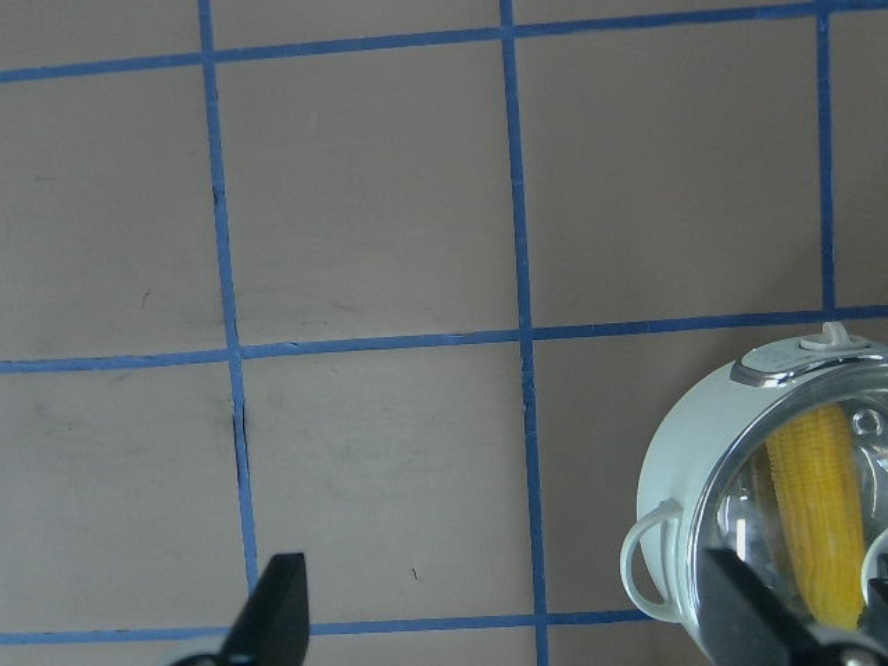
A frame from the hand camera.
Prompt: Left/right offset of the pot at (694,459) with respect to the end effector in inches? Digits only. Count right as positive.
Response: 5.7

Prompt: I need the approach-axis distance from the fingertips to the pot at (694,459). (Unit: inches) Digits only.
Response: 9.8

